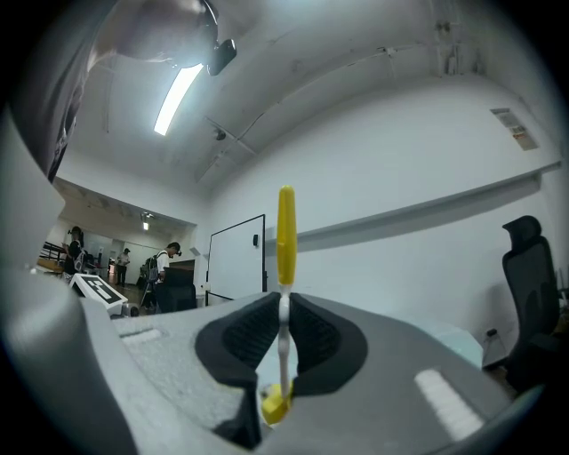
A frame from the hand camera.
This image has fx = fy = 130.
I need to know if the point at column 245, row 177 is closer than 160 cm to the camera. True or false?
False.

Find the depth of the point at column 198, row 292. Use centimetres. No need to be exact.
204 cm.

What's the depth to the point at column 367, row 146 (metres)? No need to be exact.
1.13 m.

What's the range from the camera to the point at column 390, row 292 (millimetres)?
852 mm.

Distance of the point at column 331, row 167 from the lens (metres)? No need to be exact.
1.34 m.

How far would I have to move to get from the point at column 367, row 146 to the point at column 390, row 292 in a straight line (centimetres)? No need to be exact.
139 cm.

